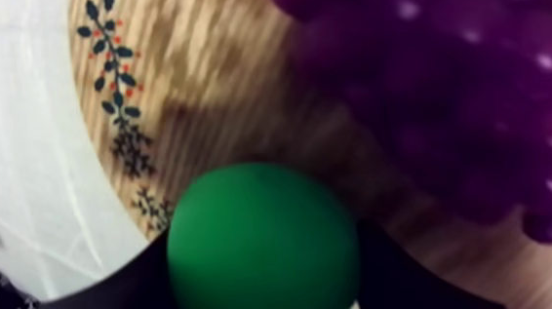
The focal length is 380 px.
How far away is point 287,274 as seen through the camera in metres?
0.096

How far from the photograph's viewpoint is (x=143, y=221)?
171 mm

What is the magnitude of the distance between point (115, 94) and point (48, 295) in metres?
0.256

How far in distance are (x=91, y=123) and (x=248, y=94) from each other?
0.076 metres

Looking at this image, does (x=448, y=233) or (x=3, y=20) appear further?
(x=3, y=20)

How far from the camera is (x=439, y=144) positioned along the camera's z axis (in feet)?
0.243

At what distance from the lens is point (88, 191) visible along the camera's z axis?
0.639 ft

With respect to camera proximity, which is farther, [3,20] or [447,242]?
[3,20]

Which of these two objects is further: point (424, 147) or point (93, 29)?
point (93, 29)

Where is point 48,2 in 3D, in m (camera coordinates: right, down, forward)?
(-0.109, -0.072, 0.147)

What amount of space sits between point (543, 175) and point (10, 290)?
44.4 centimetres

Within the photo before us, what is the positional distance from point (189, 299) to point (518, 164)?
91 mm

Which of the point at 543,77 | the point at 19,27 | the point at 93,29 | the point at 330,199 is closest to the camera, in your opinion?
the point at 543,77

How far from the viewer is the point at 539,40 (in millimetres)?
58

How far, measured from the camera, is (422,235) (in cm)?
14.0

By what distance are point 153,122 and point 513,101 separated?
12.8cm

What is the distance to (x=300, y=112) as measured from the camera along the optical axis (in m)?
0.134

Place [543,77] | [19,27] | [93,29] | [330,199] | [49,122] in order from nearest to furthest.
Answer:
[543,77], [330,199], [93,29], [19,27], [49,122]

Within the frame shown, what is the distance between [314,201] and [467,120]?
0.053 meters

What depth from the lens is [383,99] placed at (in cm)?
7.7

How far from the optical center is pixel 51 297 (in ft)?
0.941

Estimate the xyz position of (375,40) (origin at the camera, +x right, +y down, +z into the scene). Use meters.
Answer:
(0.020, -0.023, 0.071)

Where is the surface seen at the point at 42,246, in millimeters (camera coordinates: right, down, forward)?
(-180, 71, 246)
